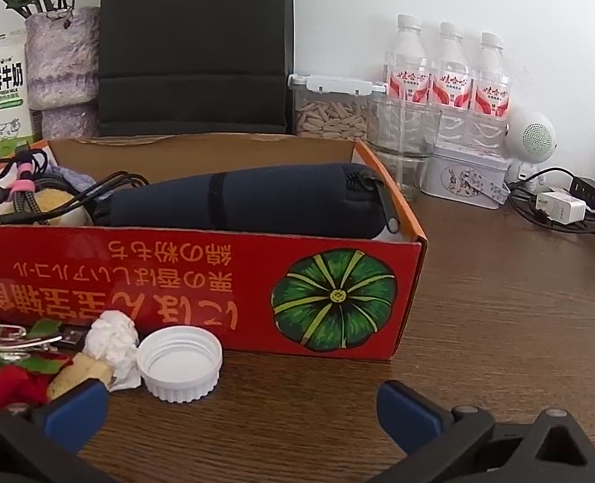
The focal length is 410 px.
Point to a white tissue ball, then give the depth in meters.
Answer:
(115, 339), 0.181 meters

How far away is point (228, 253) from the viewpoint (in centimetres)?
18.2

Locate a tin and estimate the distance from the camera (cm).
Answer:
(469, 175), 47.4 cm

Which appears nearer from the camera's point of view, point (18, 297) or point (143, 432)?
point (143, 432)

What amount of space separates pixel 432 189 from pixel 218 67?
0.301 m

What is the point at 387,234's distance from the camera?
0.203 meters

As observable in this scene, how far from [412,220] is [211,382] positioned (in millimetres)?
127

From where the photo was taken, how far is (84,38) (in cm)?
47.7

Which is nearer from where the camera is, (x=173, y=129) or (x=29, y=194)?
(x=29, y=194)

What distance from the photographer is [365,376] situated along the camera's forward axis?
204mm

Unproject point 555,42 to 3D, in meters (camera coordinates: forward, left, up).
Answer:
(0.503, -0.415, 0.321)

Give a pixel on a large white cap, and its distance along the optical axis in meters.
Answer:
(182, 364), 0.182 meters

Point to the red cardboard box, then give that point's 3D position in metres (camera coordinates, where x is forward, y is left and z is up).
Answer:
(154, 289), at (0.192, 0.069, -0.023)

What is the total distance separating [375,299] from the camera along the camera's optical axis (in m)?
0.195

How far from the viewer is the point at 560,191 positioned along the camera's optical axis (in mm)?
579

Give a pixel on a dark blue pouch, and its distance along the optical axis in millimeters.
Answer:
(243, 200), 172 millimeters

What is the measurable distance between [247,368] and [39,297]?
0.403ft

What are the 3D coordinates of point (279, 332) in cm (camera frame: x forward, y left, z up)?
(20.4, 0.9, -4.5)

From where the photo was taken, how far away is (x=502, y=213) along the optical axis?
1.546 ft

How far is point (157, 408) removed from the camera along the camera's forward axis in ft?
0.561

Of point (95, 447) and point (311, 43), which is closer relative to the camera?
point (95, 447)

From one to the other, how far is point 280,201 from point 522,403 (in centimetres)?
16.7
